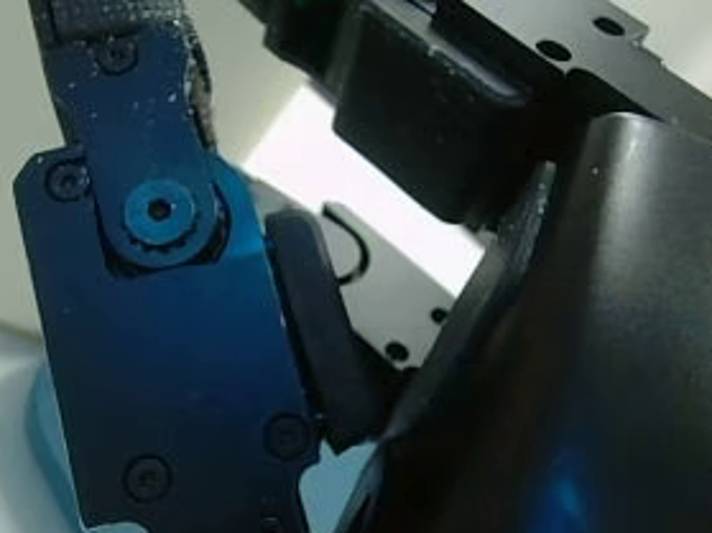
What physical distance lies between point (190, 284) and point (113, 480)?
0.063 ft

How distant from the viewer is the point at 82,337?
0.235ft

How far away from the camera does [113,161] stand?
0.244ft

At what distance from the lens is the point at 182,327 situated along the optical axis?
0.236 ft

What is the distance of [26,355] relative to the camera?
266mm

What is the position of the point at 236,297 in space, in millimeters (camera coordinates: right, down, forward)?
(-11, 3, 73)

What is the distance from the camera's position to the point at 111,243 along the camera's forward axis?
2.89 inches

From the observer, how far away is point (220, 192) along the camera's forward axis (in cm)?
7.5

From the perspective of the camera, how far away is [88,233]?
7.3 cm

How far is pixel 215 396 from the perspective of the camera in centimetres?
7.1

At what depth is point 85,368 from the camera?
0.234 feet

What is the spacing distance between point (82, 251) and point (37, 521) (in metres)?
0.183

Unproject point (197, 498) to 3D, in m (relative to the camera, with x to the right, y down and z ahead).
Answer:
(-0.014, 0.021, 0.069)

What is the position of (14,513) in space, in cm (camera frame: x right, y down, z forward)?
(-10.0, 7.2, 22.1)
